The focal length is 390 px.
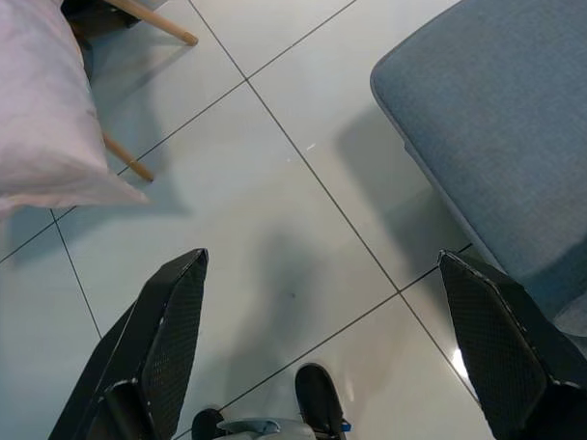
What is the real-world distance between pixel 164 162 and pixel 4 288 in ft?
1.675

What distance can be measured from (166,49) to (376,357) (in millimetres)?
917

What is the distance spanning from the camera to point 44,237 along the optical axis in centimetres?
97.9

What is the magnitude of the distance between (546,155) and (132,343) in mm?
399

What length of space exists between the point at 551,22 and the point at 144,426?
1.624 feet

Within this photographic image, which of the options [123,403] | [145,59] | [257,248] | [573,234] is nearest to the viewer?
[123,403]

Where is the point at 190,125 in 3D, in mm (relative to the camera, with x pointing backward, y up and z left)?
(-945, 229, 251)

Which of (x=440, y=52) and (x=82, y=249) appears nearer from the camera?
(x=440, y=52)

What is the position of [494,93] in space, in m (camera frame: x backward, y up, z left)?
(-0.391, 0.129, -0.204)

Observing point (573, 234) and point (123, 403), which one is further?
point (573, 234)

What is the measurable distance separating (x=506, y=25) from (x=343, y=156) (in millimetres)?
435

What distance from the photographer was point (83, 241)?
931mm

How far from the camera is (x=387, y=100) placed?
0.455 m

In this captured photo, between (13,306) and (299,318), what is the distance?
0.712m

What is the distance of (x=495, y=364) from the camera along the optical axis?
0.083 metres

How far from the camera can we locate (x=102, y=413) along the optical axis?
6.4 centimetres

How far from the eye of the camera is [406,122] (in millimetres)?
437

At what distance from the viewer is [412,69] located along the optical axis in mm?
435

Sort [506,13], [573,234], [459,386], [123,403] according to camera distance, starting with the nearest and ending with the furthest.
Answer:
[123,403], [573,234], [506,13], [459,386]

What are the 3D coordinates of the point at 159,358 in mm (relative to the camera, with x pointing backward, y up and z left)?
(-75, -27, 26)

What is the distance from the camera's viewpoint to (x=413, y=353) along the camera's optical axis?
69.4 centimetres

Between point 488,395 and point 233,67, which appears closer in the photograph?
point 488,395

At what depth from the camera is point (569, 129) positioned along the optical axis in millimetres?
360
